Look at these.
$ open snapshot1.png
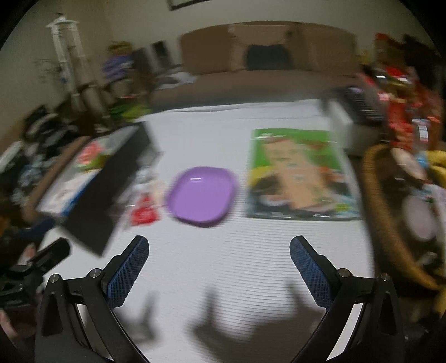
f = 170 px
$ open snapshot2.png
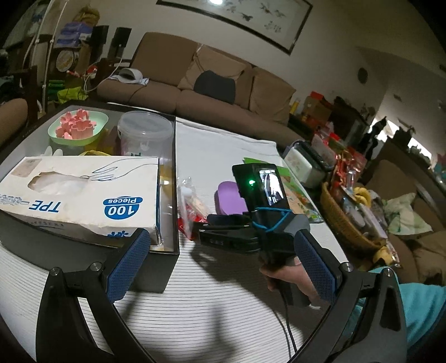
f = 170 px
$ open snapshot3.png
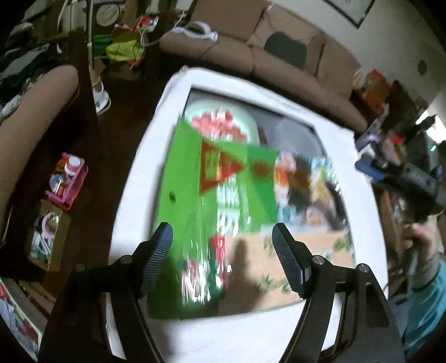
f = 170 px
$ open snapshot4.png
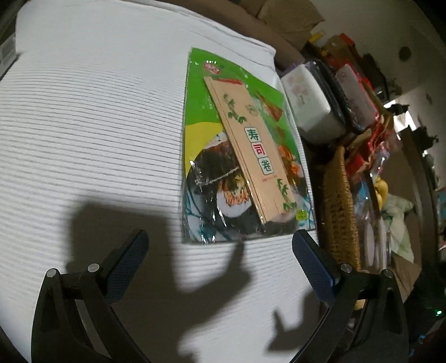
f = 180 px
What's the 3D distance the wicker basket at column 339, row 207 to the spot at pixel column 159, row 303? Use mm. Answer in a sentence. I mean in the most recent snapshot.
Going straight from the wicker basket at column 339, row 207 to the spot at pixel column 159, row 303 covers 259 mm.
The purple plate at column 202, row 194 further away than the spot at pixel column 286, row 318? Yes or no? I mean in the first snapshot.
yes
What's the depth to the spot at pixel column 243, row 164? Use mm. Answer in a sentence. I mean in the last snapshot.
The z-distance from the camera to the spot at pixel column 243, row 164 is 195 mm.
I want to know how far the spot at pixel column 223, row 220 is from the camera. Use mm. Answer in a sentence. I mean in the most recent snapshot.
The picture puts the spot at pixel column 223, row 220 at a depth of 158 mm.
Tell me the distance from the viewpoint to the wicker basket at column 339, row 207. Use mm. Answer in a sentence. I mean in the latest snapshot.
The wicker basket at column 339, row 207 sits 220 mm from the camera.
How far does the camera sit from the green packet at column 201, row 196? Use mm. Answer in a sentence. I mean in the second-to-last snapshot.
The scene depth at the green packet at column 201, row 196 is 176 mm.
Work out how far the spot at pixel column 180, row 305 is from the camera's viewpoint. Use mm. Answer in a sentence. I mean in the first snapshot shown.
Relative to the camera, the spot at pixel column 180, row 305 sits at a depth of 200 mm.
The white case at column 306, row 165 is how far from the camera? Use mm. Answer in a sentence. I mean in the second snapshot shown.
The distance between the camera and the white case at column 306, row 165 comes out to 592 mm.
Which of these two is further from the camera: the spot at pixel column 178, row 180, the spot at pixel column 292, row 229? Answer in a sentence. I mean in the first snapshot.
Ranking the spot at pixel column 178, row 180 and the spot at pixel column 292, row 229 by depth, the farther comes out as the spot at pixel column 178, row 180.
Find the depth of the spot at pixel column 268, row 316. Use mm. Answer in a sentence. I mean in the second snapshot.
The camera sees the spot at pixel column 268, row 316 at a depth of 198 mm.
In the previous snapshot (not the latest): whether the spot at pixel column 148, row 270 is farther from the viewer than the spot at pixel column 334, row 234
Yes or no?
no
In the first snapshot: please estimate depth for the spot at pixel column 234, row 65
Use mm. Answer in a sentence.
Judging by eye, the spot at pixel column 234, row 65 is 1220 mm from the camera.
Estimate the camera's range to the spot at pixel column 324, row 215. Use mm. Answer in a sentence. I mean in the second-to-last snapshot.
Along the camera's viewing axis, the spot at pixel column 324, row 215 is 218 mm out.
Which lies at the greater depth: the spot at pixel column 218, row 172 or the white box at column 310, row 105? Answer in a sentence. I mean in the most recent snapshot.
Of the spot at pixel column 218, row 172 and the white box at column 310, row 105, the one with the larger depth is the white box at column 310, row 105.
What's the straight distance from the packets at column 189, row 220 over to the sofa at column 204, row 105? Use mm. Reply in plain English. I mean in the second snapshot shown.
Straight-line distance, the packets at column 189, row 220 to the sofa at column 204, row 105: 1033 mm.
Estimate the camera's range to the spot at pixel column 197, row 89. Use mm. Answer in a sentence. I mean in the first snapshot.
The spot at pixel column 197, row 89 lies at roughly 1030 mm from the camera.
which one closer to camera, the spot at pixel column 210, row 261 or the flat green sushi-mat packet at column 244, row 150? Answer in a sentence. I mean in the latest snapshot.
Comparing how far the spot at pixel column 210, row 261 and the flat green sushi-mat packet at column 244, row 150 are from the camera, the nearer is the spot at pixel column 210, row 261.
